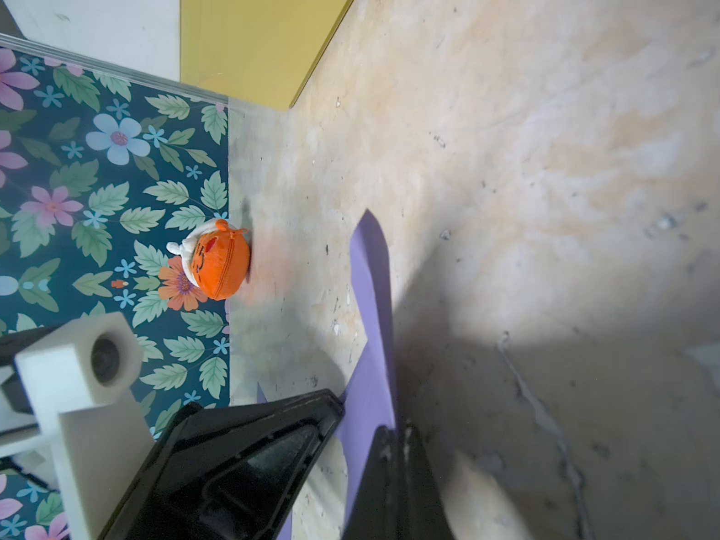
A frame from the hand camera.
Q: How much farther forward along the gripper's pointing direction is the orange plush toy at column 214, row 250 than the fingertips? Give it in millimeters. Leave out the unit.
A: 277
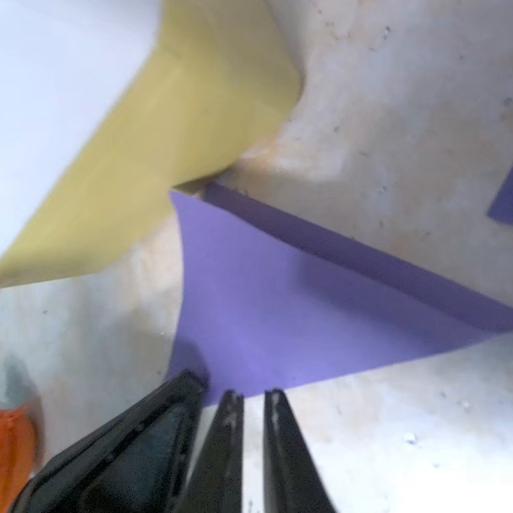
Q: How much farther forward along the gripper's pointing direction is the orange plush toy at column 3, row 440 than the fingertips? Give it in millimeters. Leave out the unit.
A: 119
